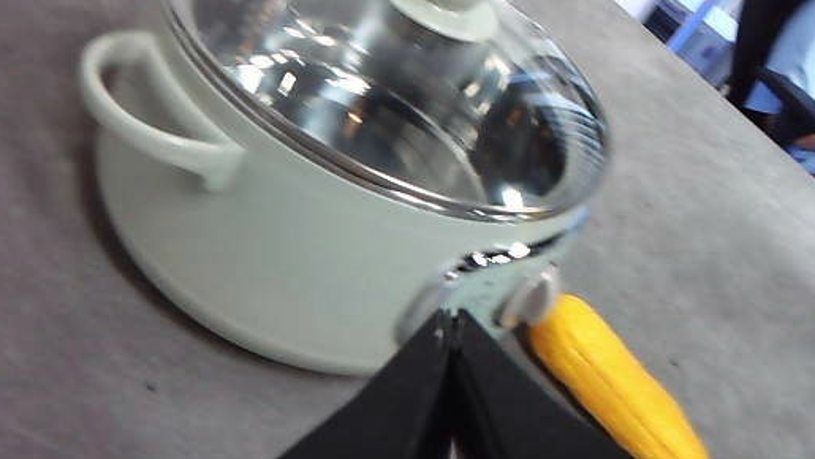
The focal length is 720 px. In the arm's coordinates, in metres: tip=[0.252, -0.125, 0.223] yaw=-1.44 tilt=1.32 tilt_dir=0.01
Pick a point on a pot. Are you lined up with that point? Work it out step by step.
Pot: at (282, 204)
Where the gripper would land if lowered vertically: below the picture
Error right in the picture ~ -0.029 m
Error up in the picture ~ 0.140 m
Picture right, in the arm's axes = (cos(yaw), sin(yaw)) = (cos(-1.44), sin(-1.44)) = (0.130, -0.991)
Picture up, in the arm's axes = (-sin(yaw), cos(yaw)) = (0.991, 0.130)
Move = error right * picture right + error up * picture up = -0.029 * (0.130, -0.991) + 0.140 * (0.991, 0.130) = (0.135, 0.047) m
New position = tip + move = (0.252, -0.125) + (0.135, 0.047) = (0.387, -0.078) m
Distance to move = sqrt(0.135**2 + 0.047**2) = 0.143 m
Lined up (within 0.02 m)? 0.143 >= 0.02, so no
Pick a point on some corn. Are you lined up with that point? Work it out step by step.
Corn: at (617, 383)
Where the gripper would land if lowered vertically: below the picture
Error right in the picture ~ 0.190 m
Error up in the picture ~ 0.189 m
Picture right, in the arm's axes = (cos(yaw), sin(yaw)) = (cos(-1.44), sin(-1.44)) = (0.130, -0.991)
Picture up, in the arm's axes = (-sin(yaw), cos(yaw)) = (0.991, 0.130)
Move = error right * picture right + error up * picture up = 0.190 * (0.130, -0.991) + 0.189 * (0.991, 0.130) = (0.212, -0.164) m
New position = tip + move = (0.252, -0.125) + (0.212, -0.164) = (0.464, -0.289) m
Distance to move = sqrt(0.212**2 + (-0.164)**2) = 0.268 m
Lined up (within 0.02 m)? 0.268 >= 0.02, so no
